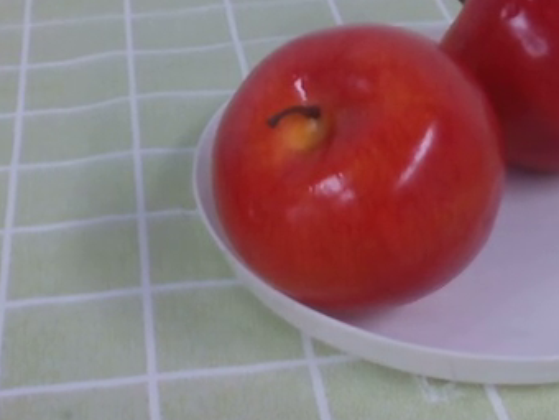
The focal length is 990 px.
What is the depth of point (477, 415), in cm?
28.0
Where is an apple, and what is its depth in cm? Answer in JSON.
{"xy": [357, 167], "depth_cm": 26.4}
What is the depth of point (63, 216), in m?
0.37
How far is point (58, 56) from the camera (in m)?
0.46
